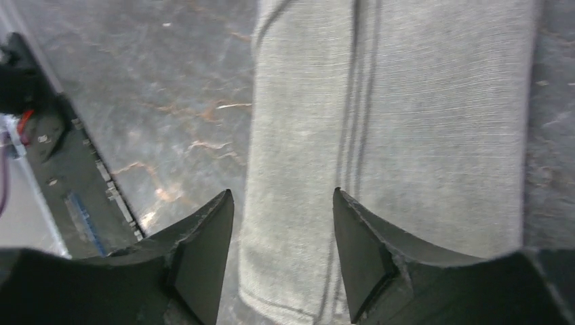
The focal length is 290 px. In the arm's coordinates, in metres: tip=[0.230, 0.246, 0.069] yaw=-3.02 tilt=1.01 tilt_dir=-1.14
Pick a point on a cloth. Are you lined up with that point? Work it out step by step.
Cloth: at (390, 95)
Spot straight below the gripper: (323, 191)
Gap right in the image ≈ 0.046 m
Gap up in the image ≈ 0.062 m
Image right, in the arm's axes = (cos(yaw), sin(yaw)) = (cos(-3.02), sin(-3.02)) = (-0.993, -0.121)
Image up, in the arm's axes = (-sin(yaw), cos(yaw)) = (0.121, -0.993)
Move = gap right · image right + gap up · image up = 0.046 · (-0.993, -0.121) + 0.062 · (0.121, -0.993) = (-0.038, -0.067) m
Goal = tip + move = (0.230, 0.246) + (-0.038, -0.067) = (0.192, 0.179) m
Distance to move = √((-0.038)² + (-0.067)²) = 0.077 m
Lined up (within 0.02 m)? 0.077 ≥ 0.02, so no
